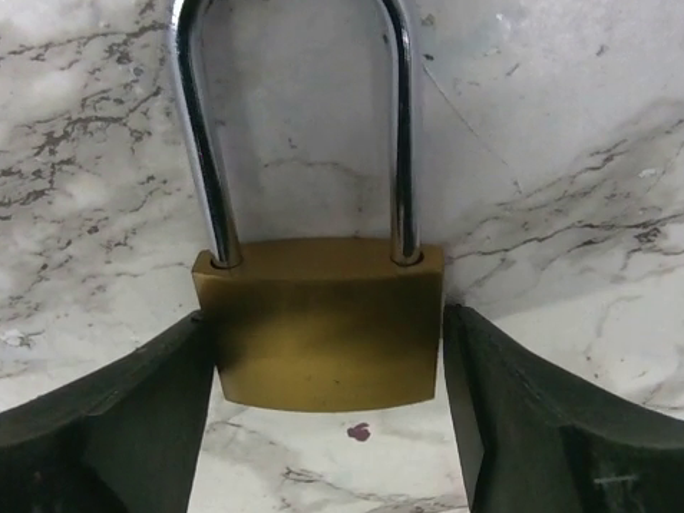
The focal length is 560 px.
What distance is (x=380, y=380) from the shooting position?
0.141m

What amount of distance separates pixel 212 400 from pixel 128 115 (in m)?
0.093

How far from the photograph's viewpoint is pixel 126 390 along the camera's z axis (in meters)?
0.092

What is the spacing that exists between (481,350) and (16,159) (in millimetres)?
108

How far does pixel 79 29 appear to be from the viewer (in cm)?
10.6

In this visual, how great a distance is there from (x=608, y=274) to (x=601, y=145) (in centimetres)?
3.8

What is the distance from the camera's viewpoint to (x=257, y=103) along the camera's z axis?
0.115 m

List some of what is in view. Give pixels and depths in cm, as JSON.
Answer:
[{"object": "brass padlock", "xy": [317, 331], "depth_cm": 13.2}]

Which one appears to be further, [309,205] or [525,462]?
[309,205]

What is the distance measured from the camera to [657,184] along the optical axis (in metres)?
0.123

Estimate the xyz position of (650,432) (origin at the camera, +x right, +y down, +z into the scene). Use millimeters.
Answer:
(38, 21, 67)

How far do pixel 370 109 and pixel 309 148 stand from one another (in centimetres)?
1.6

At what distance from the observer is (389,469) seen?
195mm

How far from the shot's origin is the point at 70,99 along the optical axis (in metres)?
0.115

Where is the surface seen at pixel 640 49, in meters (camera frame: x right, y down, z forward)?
(0.058, -0.040, 0.105)

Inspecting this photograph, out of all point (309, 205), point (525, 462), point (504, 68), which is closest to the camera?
point (525, 462)

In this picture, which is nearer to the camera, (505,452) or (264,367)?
(505,452)

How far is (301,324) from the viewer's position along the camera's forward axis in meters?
0.131
